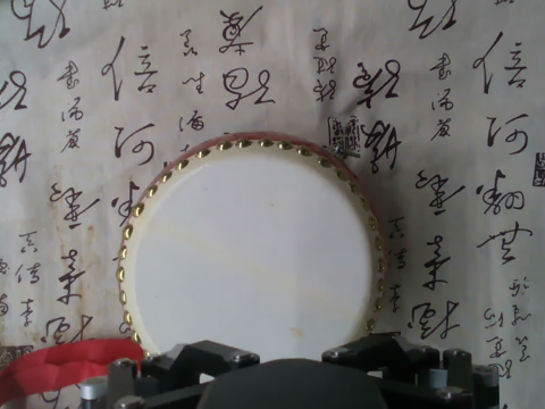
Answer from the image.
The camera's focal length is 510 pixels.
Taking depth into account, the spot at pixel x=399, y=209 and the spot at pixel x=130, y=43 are 252 millimetres apart.
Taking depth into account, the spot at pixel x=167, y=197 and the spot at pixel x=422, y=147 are 215 millimetres apart.
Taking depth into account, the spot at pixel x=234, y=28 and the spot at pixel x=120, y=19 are 88 millimetres apart.
